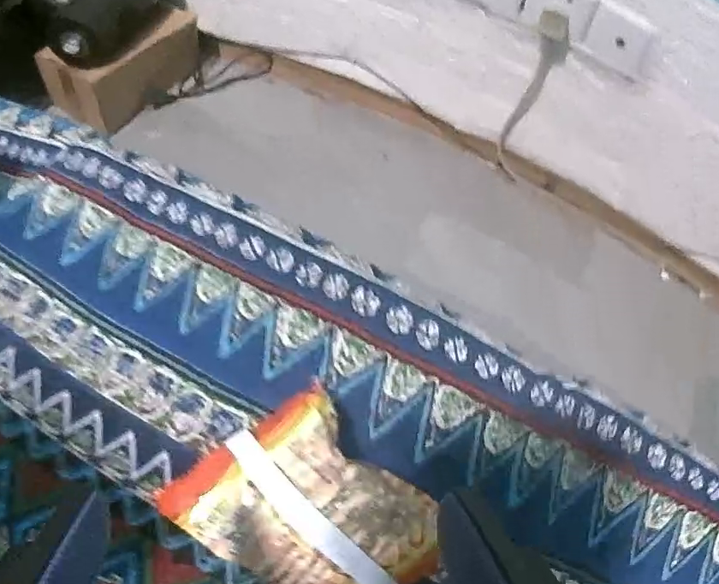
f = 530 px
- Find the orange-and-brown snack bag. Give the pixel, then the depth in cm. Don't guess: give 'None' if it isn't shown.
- column 304, row 525, 17.2cm
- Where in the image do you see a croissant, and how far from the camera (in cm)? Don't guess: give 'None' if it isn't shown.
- None
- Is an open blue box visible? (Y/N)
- N
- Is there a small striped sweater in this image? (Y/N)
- N
